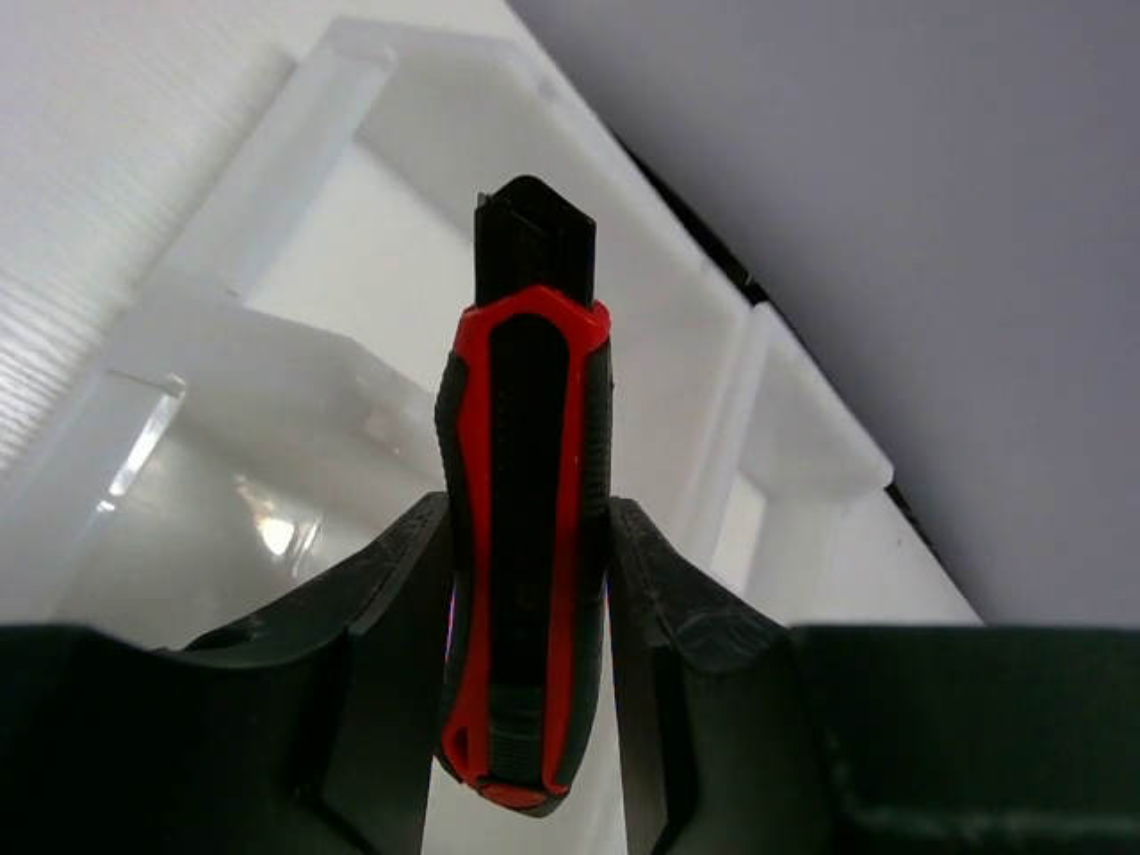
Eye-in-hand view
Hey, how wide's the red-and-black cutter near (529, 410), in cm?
Roughly 3 cm.
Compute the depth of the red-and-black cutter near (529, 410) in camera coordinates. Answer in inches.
Roughly 5 in.
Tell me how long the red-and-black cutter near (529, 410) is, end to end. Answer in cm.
Roughly 12 cm.
